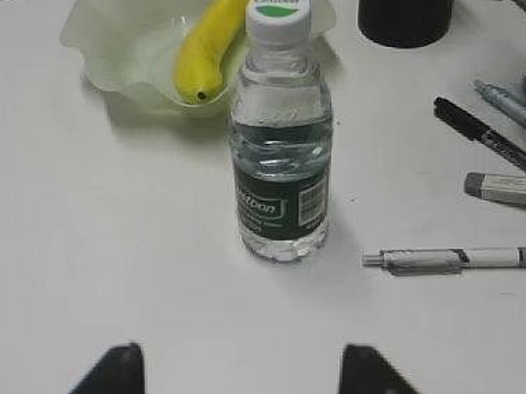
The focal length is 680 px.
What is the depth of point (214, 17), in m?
0.547
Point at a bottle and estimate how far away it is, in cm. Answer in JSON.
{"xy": [282, 155], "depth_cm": 36.3}
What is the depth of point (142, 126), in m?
0.533
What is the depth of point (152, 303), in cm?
42.0
